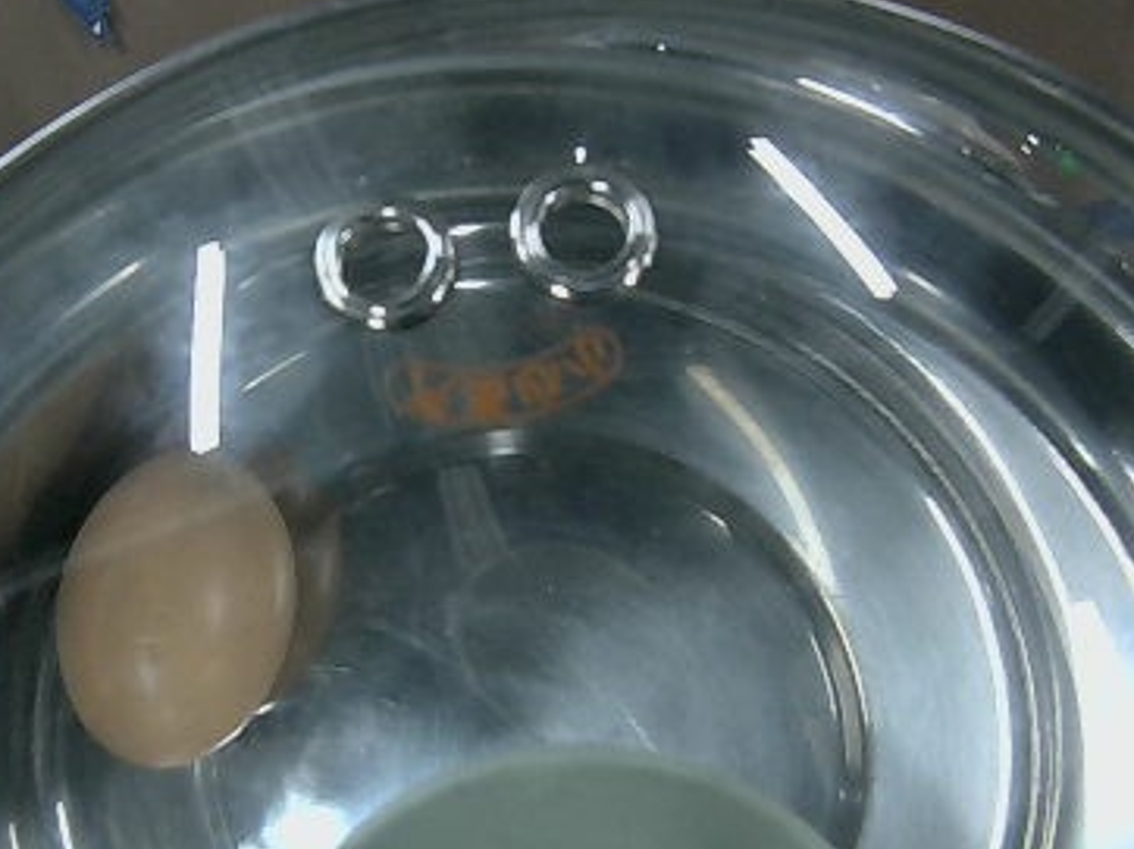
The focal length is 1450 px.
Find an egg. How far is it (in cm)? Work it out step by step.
Location: (180, 590)
Edges: (57, 609), (296, 609)
Apparent size = 296 - 57 = 239 px
Real size ≈ 3.6 cm
Depth = focal length × real size / apparent size = 1450 × 3.6 / 239 = 21.8 cm
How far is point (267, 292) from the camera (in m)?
0.206
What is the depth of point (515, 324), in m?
0.211
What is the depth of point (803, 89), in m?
0.188
